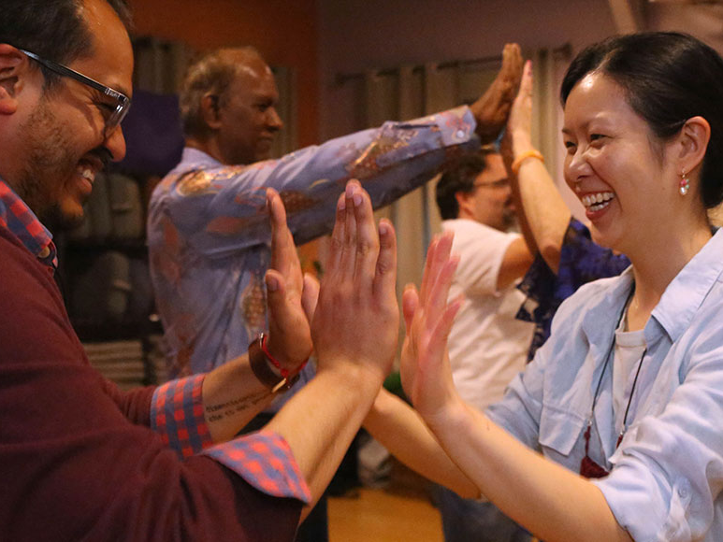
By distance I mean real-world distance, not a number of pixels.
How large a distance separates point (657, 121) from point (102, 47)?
2.73ft

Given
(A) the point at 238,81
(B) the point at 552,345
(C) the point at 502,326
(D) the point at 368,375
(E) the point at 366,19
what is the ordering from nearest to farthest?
(D) the point at 368,375
(B) the point at 552,345
(A) the point at 238,81
(C) the point at 502,326
(E) the point at 366,19

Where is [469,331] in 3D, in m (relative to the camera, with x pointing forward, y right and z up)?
(2.91, 0.37, -0.21)

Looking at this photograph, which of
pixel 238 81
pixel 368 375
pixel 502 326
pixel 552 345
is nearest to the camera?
pixel 368 375

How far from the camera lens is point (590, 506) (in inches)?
43.1

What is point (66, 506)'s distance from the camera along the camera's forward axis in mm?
743

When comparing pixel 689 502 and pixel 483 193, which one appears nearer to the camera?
pixel 689 502

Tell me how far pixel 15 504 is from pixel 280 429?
263 mm

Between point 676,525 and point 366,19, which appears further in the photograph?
point 366,19

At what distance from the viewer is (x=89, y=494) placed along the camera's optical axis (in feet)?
2.46

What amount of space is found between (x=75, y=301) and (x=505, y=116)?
3053 millimetres

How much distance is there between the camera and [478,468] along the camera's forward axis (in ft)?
3.60

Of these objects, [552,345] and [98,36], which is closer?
[98,36]

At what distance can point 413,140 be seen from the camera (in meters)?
1.87

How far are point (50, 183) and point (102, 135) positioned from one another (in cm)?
9

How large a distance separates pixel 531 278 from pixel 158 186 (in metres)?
1.02

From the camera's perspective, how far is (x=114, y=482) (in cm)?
76

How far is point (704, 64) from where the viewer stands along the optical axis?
1343 mm

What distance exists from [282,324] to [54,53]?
1.57ft

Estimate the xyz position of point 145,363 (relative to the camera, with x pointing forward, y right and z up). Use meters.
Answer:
(4.50, -1.16, -0.49)

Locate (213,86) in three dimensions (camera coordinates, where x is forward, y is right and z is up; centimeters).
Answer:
(219, -38, 48)

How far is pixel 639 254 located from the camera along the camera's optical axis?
139 centimetres

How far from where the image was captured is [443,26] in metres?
6.04
